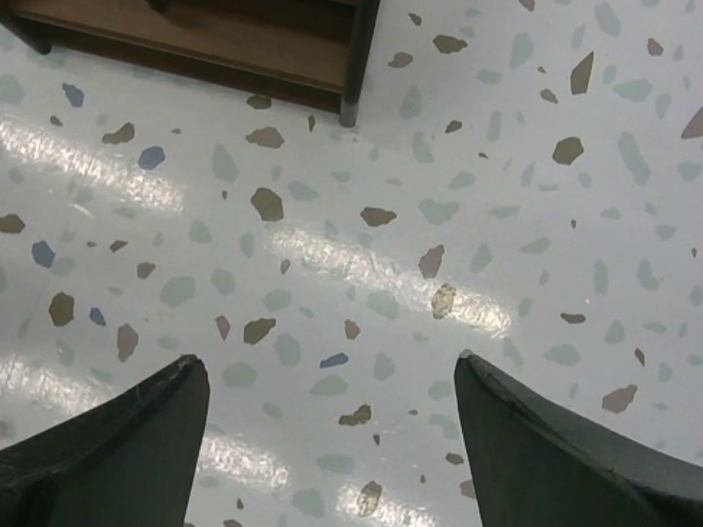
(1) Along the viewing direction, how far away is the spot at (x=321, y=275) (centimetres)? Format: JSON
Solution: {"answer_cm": 32.1}
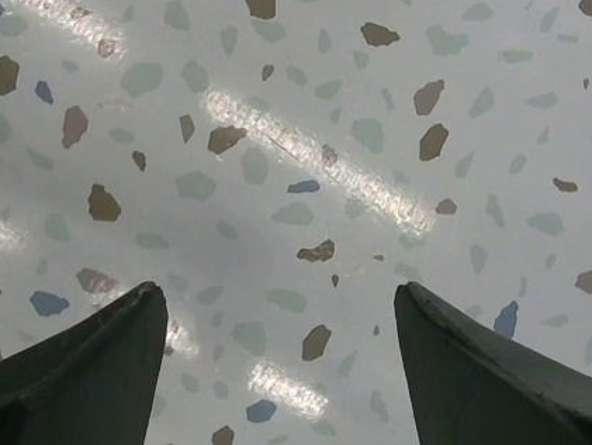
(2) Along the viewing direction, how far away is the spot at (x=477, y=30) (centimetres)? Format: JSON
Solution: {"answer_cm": 28.3}
